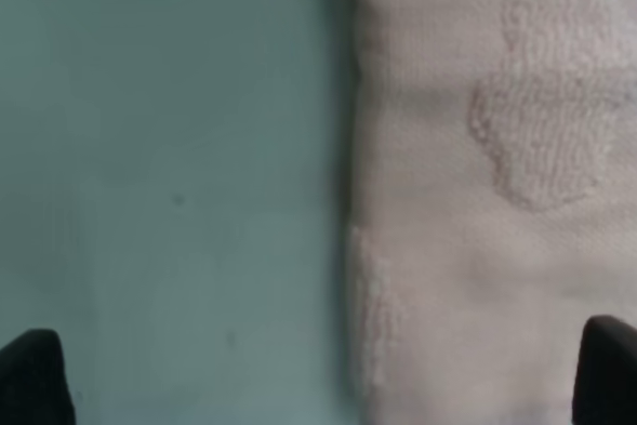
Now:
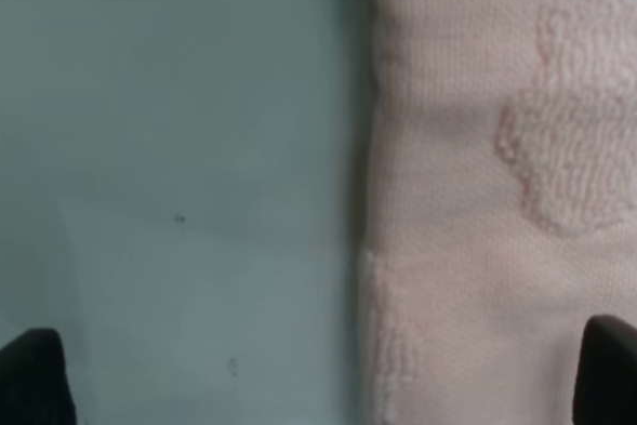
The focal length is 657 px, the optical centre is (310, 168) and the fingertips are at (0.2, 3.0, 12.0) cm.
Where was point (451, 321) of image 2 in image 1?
[431, 290]
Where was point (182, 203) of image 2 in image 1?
[181, 186]
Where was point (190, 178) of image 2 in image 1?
[189, 162]
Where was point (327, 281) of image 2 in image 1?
[317, 257]
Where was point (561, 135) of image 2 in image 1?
[528, 115]
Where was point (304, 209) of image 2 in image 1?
[293, 189]
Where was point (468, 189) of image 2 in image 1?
[445, 167]
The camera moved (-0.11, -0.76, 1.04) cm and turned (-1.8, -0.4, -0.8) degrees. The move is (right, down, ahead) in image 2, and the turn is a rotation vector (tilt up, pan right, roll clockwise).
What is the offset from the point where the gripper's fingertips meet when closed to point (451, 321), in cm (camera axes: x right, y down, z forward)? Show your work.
Match in image 1: (431, 290)
Lens distortion: small
Corrected for the turn = (431, 290) rotated by (1.8, 0.4, 0.8) degrees = (434, 271)
Disparity in y = 271 - 321 = -50 px
Pixels from centre = 271 - 168 = 103 px
Depth = (focal length · move down - pixels from centre · move ahead) / disparity = (657 · (-0.76) - 103 · 1.04) / (-50) = (-499.32 - 107.12) / (-50) = -606.44 / (-50) = 12.1 cm
Right of the camera = (x - centre x) · depth / focal length = (451 - 310) · 12.1 / 657 = 2.6 cm
Down from the camera = (y - centre y) · depth / focal length = (321 - 168) · 12.1 / 657 = 2.8 cm
From the fingertips = (right, down, depth) - fingertips = (2.6, 2.8, 12.1) - (0.2, 3.0, 12.0) = (2.4, -0.2, 0.1) cm
Between the fingers? maybe
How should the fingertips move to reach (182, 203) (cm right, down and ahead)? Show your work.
Match in image 1: (181, 186)
Lens distortion: small
Corrected for the turn = (181, 186) rotated by (1.8, 0.4, 0.8) degrees = (186, 164)
Disparity in y = 164 - 203 = -39 px
Pixels from centre = 164 - 168 = -4 px
Depth = (focal length · move down - pixels from centre · move ahead) / disparity = (657 · (-0.76) - (-4) · 1.04) / (-39) = (-499.32 - (-4.16)) / (-39) = -495.16 / (-39) = 12.7 cm
Right of the camera = (x - centre x) · depth / focal length = (182 - 310) · 12.7 / 657 = -2.5 cm
Down from the camera = (y - centre y) · depth / focal length = (203 - 168) · 12.7 / 657 = 0.7 cm
From the fingertips = (right, down, depth) - fingertips = (-2.5, 0.7, 12.7) - (0.2, 3.0, 12.0) = (-2.7, -2.3, 0.7) cm
Between the fingers? no
